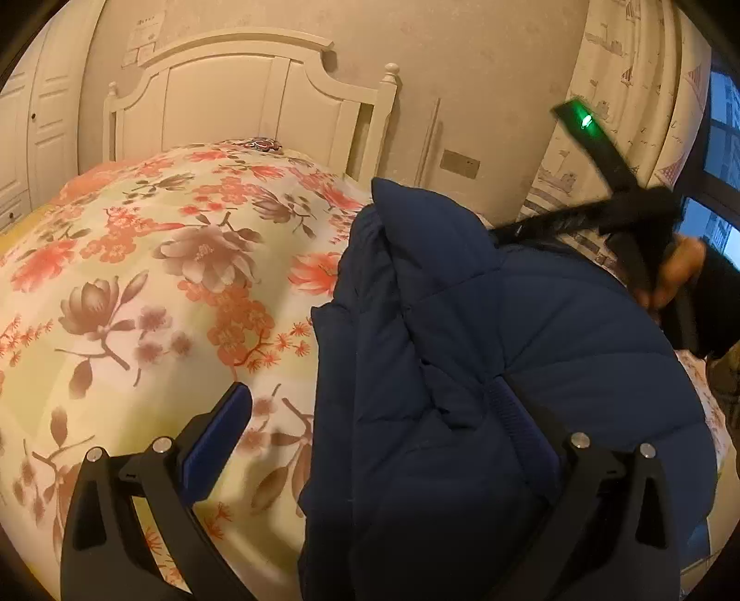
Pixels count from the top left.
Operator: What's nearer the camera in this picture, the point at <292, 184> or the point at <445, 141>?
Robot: point at <292, 184>
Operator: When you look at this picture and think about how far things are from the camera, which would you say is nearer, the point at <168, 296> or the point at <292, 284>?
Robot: point at <168, 296>
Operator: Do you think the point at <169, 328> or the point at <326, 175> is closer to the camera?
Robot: point at <169, 328>
